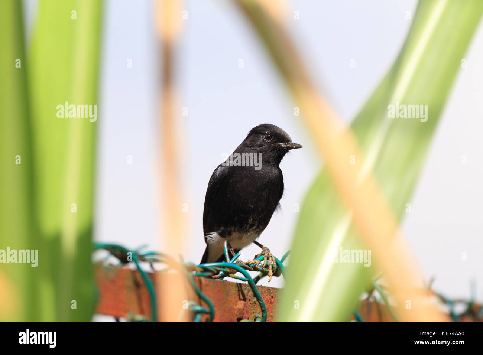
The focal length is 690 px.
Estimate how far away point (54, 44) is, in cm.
20.3
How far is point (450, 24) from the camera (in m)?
0.200
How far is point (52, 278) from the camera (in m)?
0.199
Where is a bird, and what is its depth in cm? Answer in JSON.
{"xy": [245, 195], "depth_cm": 48.9}
